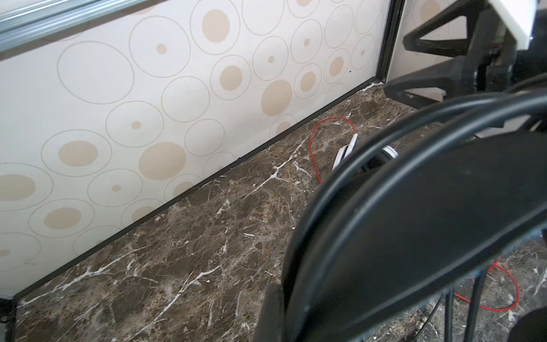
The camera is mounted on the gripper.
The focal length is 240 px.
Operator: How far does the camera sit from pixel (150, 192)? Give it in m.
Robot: 0.632 m
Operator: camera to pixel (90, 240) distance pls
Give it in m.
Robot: 0.618 m
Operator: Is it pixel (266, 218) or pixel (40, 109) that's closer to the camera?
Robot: pixel (40, 109)
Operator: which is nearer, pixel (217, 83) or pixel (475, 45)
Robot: pixel (475, 45)
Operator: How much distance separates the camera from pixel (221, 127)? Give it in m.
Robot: 0.633 m
